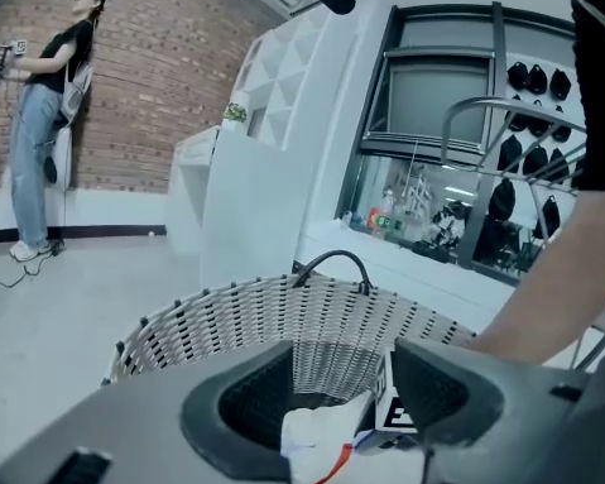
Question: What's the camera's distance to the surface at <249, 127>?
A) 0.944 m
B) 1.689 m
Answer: B)

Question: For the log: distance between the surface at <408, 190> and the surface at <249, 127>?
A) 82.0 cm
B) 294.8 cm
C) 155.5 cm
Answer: C)

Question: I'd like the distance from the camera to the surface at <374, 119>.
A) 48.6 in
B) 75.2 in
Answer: A)

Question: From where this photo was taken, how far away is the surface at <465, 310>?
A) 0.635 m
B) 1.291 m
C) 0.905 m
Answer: A)

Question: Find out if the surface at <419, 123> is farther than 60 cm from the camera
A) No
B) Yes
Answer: B)

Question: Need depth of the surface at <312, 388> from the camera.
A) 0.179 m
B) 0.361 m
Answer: B)

